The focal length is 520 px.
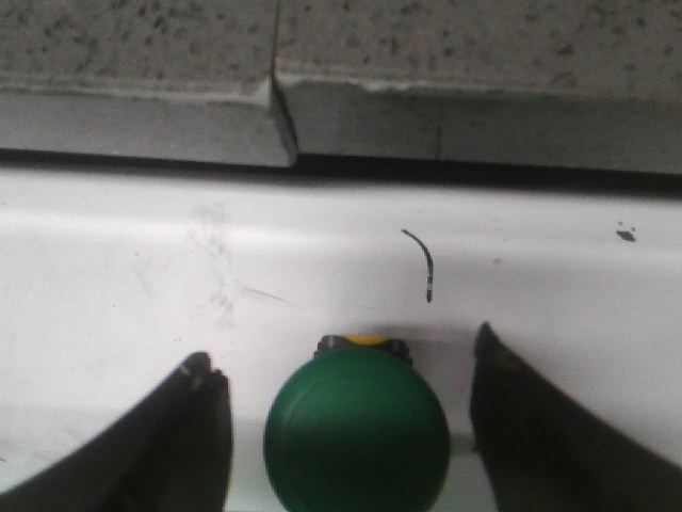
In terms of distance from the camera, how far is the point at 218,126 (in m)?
0.115

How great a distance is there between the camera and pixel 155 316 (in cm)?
18.8

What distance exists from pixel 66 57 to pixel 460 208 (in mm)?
134

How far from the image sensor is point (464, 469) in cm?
17.6

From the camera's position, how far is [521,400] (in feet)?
0.289

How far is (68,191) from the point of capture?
0.197m

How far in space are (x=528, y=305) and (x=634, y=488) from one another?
0.125 meters

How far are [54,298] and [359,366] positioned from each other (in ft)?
0.436

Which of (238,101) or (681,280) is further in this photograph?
(681,280)

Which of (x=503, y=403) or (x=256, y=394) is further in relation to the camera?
(x=256, y=394)

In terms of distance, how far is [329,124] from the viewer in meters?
0.120

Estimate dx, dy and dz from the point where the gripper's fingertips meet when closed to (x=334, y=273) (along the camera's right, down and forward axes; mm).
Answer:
(-4, -21, 72)

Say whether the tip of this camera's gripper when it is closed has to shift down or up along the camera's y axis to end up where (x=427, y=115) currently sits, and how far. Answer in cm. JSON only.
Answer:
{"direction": "up", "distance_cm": 5.9}

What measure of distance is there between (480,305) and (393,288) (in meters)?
0.031

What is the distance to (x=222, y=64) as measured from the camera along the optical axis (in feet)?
0.332

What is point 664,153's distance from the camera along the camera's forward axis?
0.125 m

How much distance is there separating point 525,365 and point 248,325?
0.109 metres

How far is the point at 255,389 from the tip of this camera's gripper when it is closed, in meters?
0.076

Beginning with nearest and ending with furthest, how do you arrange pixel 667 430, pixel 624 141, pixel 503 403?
pixel 503 403
pixel 624 141
pixel 667 430

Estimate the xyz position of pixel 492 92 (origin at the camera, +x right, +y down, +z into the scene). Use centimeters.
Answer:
(3.0, -2.9, 10.0)

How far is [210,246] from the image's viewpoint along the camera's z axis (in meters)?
0.192

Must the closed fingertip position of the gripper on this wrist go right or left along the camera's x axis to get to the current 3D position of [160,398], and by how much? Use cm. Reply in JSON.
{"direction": "left", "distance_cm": 3.4}

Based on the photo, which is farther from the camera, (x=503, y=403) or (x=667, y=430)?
(x=667, y=430)

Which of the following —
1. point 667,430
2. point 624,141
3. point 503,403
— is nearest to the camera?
point 503,403

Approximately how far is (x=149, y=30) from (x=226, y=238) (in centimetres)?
9.8

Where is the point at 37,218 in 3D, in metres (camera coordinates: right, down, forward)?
(-0.111, -0.009, 0.195)

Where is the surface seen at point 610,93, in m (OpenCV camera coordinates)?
(0.051, -0.028, 0.099)
